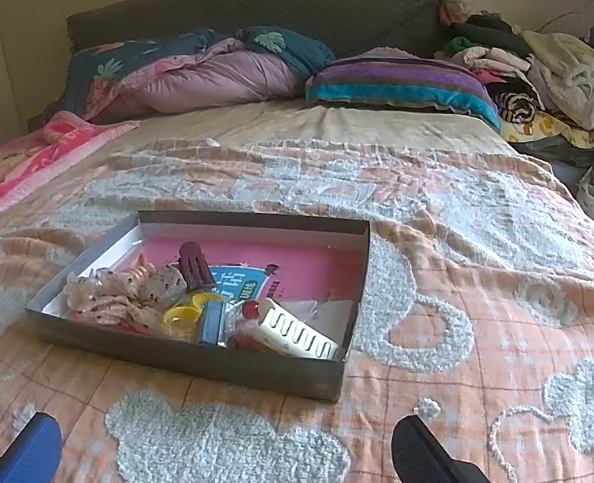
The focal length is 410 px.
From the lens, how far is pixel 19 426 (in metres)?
0.250

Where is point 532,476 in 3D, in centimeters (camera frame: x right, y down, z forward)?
(17.0, 14.8, 21.4)

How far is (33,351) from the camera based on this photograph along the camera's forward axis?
1.070 ft

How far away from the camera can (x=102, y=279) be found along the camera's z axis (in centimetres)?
36.4

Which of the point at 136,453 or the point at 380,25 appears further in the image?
the point at 380,25

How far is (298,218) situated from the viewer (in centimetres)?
47.7

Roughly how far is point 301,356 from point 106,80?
139.0 centimetres

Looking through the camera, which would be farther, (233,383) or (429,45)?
(429,45)

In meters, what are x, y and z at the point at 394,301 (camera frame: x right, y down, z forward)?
(0.094, 0.054, 0.381)

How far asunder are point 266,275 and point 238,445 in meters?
0.197

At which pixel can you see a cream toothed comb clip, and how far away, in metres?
[297,330], 0.278 metres

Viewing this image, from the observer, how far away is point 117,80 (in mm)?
1284

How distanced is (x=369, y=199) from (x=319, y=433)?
0.408 metres

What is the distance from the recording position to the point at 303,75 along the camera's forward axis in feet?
4.554

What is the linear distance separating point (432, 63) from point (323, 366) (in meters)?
1.285

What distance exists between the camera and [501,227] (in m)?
0.531

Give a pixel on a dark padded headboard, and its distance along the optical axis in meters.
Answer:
(264, 5), 1.919 meters

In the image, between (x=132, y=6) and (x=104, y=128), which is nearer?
(x=104, y=128)

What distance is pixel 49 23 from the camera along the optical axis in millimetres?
2113
